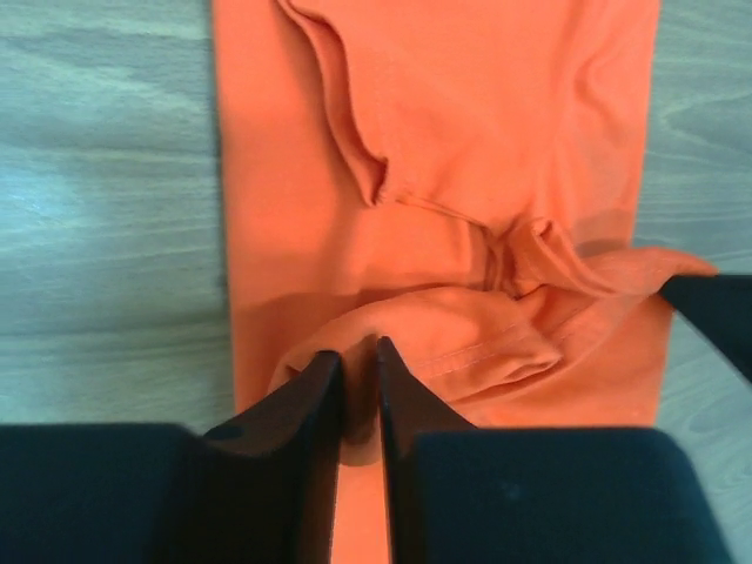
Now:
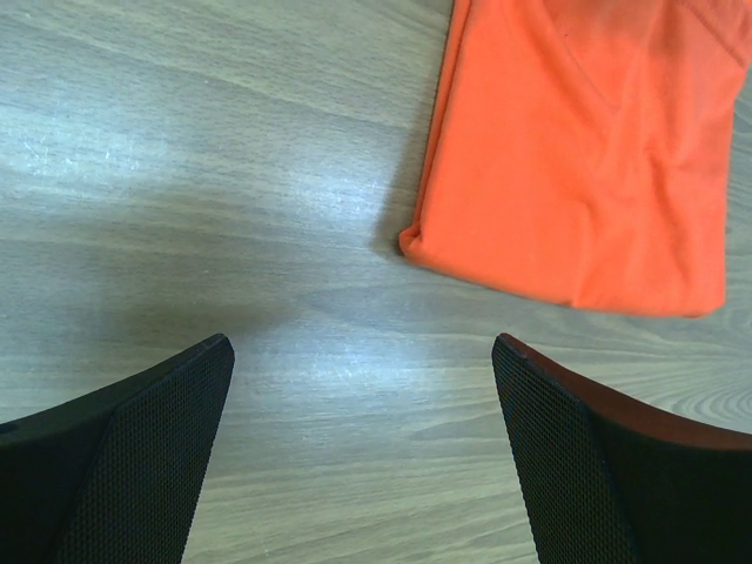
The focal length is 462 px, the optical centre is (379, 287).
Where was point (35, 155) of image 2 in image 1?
out of view
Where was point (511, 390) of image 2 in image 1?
on the gripper
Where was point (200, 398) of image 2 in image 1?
on the gripper
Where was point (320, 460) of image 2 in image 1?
out of view
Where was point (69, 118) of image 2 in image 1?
out of view
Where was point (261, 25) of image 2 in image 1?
out of view
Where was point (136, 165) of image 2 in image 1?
out of view
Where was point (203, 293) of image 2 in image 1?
out of view
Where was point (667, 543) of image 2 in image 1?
on the gripper
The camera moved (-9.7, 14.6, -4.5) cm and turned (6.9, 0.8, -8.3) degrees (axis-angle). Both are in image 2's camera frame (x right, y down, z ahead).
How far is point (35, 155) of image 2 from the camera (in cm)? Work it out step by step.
Same point in image 1: out of view, so can't triangulate
Depth by eye ≈ 15.0 cm
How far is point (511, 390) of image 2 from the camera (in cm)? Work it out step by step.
Same point in image 1: it moves with the camera, so can't triangulate
Depth by eye ≈ 12.9 cm
